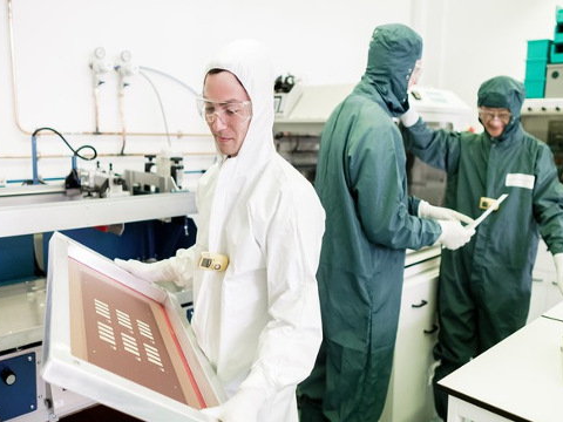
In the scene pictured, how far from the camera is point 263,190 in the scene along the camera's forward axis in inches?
40.3

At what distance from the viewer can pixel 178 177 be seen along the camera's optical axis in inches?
75.2

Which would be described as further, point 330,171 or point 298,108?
point 298,108

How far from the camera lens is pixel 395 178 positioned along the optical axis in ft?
5.21

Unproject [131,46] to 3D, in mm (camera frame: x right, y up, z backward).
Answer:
(-805, 887, -2662)

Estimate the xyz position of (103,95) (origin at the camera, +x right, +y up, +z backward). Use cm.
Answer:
(-94, 61, -260)

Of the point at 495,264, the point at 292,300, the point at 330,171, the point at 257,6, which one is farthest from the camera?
the point at 257,6

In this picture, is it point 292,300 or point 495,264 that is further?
point 495,264

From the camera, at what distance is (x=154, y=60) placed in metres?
2.76

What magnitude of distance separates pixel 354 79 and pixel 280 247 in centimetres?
329

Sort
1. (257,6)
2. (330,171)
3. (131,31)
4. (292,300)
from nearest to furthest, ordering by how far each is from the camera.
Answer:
(292,300) < (330,171) < (131,31) < (257,6)

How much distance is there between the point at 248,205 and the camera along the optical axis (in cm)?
102

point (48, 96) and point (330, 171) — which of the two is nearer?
point (330, 171)

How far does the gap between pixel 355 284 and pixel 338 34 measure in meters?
2.71

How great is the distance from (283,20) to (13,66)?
1813 mm

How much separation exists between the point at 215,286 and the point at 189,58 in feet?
7.10

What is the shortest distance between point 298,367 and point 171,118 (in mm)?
2236

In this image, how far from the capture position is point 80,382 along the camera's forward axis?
1.85 ft

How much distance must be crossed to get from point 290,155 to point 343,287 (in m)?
1.35

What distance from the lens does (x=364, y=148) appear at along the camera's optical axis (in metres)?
1.57

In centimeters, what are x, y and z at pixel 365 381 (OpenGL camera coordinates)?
(28, -58, -170)

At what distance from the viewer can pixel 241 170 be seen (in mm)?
1065

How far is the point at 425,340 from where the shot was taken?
2.20 m
